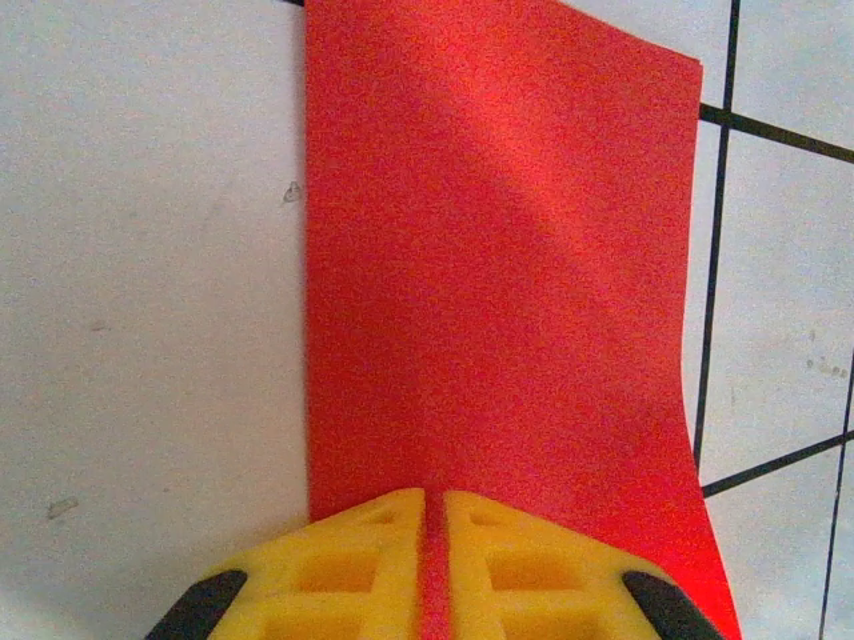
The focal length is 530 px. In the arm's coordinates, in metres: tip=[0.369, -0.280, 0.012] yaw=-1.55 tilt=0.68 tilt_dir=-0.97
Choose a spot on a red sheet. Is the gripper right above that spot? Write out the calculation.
Red sheet: pixel (502, 146)
Going straight down, the gripper lands at: (425, 510)
Gap right in the picture ≈ 0.015 m
Gap up in the picture ≈ 0.066 m
Picture right, in the arm's axes = (cos(yaw), sin(yaw)) = (cos(-1.55), sin(-1.55)) = (0.021, -1.000)
Picture up, in the arm's axes = (-sin(yaw), cos(yaw)) = (1.000, 0.021)
Move = gap right × picture right + gap up × picture up = 0.015 × (0.021, -1.000) + 0.066 × (1.000, 0.021) = (0.066, -0.014) m
Goal = tip + move = (0.369, -0.280) + (0.066, -0.014) = (0.435, -0.294) m
Length of the move = √(0.066² + (-0.014)²) = 0.067 m
Lined up (within 0.02 m)? 0.067 ≥ 0.02, so no
